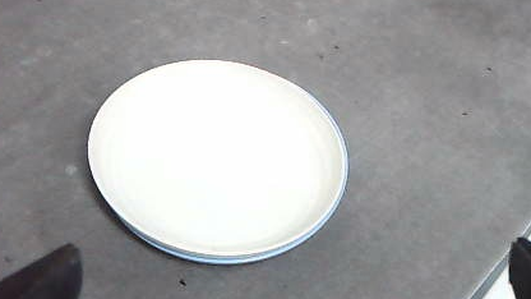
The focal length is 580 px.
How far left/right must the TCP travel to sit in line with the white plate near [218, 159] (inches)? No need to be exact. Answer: 3 inches to the left
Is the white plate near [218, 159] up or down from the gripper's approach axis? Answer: down
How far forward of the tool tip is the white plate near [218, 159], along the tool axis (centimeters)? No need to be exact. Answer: 34 centimeters
